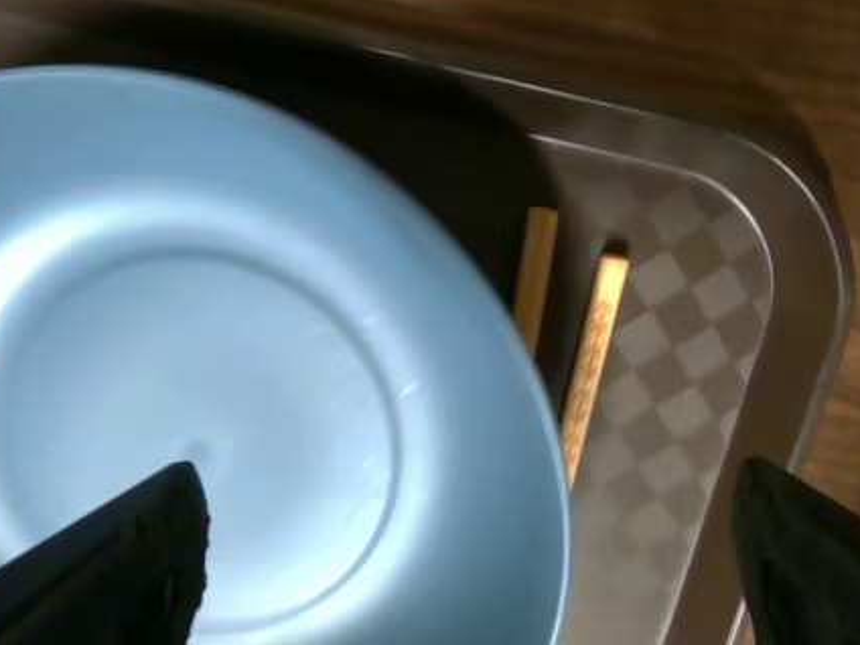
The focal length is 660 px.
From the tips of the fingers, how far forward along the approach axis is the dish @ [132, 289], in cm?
8.7 centimetres along the approach axis.
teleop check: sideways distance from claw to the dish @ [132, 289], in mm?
Should be 87 millimetres left.
